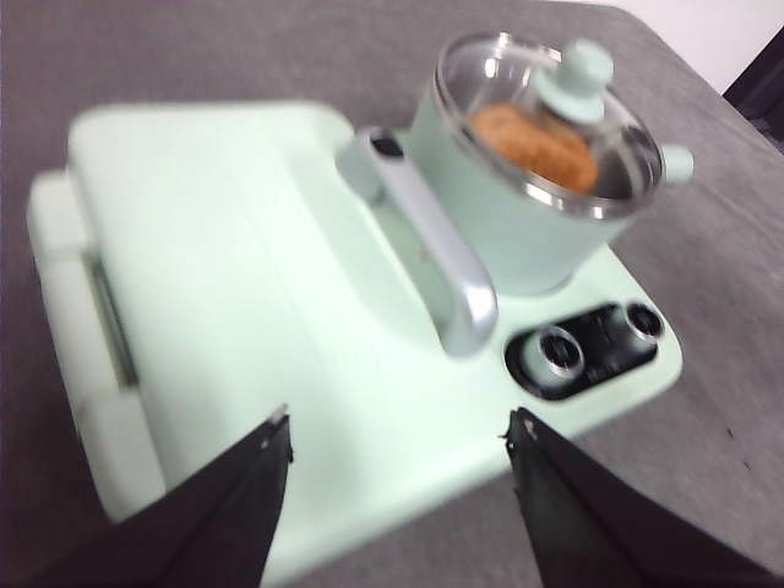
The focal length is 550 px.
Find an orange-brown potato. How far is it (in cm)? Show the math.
Pixel: (533, 146)
Endpoints: (477, 110), (598, 175)
Span in the image = sqrt((598 - 477)**2 + (175 - 110)**2) = 137 px
True span ~ 8.8 cm
Depth = focal length * true span / span in the image = 550 * 8.8 / 137 = 35.3 cm
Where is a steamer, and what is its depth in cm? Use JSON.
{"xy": [490, 214], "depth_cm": 31.6}
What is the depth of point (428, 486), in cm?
24.5
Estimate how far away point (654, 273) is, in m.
0.543
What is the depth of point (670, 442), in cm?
42.3
